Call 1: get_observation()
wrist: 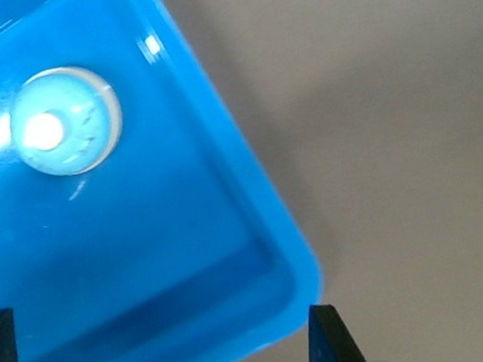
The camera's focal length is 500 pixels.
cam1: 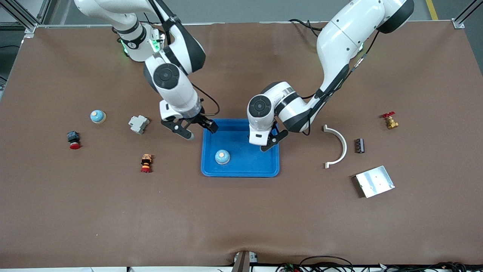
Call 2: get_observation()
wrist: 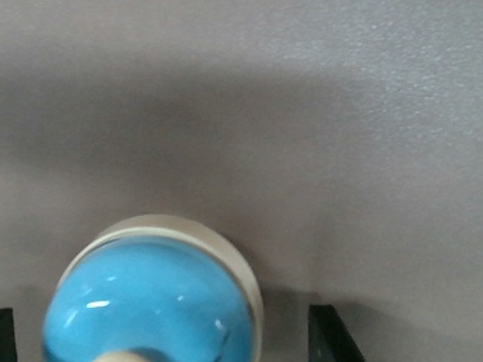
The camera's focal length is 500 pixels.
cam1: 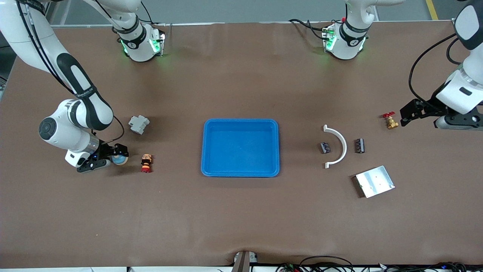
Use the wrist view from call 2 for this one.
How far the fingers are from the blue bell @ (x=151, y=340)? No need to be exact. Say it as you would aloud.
forty-four millimetres
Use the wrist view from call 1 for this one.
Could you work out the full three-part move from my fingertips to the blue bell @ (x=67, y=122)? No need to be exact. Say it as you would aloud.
fifty-six millimetres left, fifty-three millimetres up, one hundred thirteen millimetres forward
